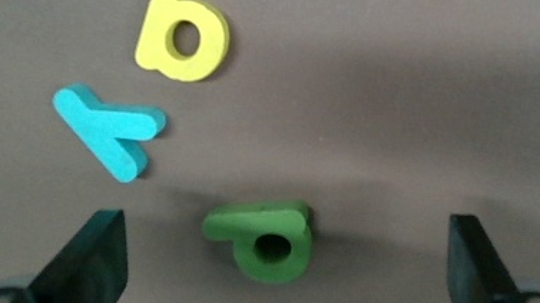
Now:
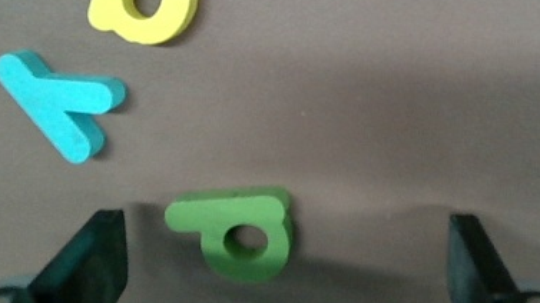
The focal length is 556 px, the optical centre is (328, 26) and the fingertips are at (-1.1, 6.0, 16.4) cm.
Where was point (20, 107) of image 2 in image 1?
[76, 135]
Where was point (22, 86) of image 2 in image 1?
[77, 116]
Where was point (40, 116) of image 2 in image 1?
[93, 142]
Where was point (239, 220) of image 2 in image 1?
[266, 231]
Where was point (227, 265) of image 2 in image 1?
[255, 268]
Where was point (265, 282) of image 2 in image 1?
[289, 281]
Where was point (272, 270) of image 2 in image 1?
[295, 272]
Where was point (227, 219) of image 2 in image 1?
[255, 230]
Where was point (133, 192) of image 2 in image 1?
[173, 206]
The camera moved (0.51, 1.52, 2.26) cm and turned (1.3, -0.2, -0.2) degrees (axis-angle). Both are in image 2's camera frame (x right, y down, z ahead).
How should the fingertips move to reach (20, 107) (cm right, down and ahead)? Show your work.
Same point in image 1: (76, 135)
Lens distortion: small
Corrected for the turn = (76, 135) rotated by (-1.3, 0.2, 0.2) degrees = (77, 147)
Shift in x = 77 - 20 = 57 px
Pixels from centre = 77 - 328 = -251 px
Depth = (focal length * move right - pixels from centre * move ahead) / shift = (556 * 0.51 - (-251) * 2.26) / 57 = (283.56 - (-567.26)) / 57 = 850.82 / 57 = 14.9 cm
Right of the camera = (x - centre x) * depth / focal length = (20 - 328) * 14.9 / 556 = -8.3 cm
Down from the camera = (y - centre y) * depth / focal length = (107 - 26) * 14.9 / 556 = 2.2 cm
From the fingertips = (right, down, depth) - fingertips = (-8.3, 2.2, 14.9) - (-1.1, 6.0, 16.4) = (-7.2, -3.8, -1.5) cm
Between the fingers? no
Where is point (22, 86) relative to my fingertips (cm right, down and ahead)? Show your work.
Same point in image 1: (77, 116)
Lens distortion: small
Corrected for the turn = (77, 116) rotated by (-1.3, 0.2, 0.2) degrees = (78, 128)
Shift in x = 78 - 22 = 56 px
Pixels from centre = 78 - 328 = -250 px
Depth = (focal length * move right - pixels from centre * move ahead) / shift = (556 * 0.51 - (-250) * 2.26) / 56 = (283.56 - (-565)) / 56 = 848.56 / 56 = 15.2 cm
Right of the camera = (x - centre x) * depth / focal length = (22 - 328) * 15.2 / 556 = -8.4 cm
Down from the camera = (y - centre y) * depth / focal length = (86 - 26) * 15.2 / 556 = 1.6 cm
From the fingertips = (right, down, depth) - fingertips = (-8.4, 1.6, 15.2) - (-1.1, 6.0, 16.4) = (-7.3, -4.4, -1.2) cm
Between the fingers? no
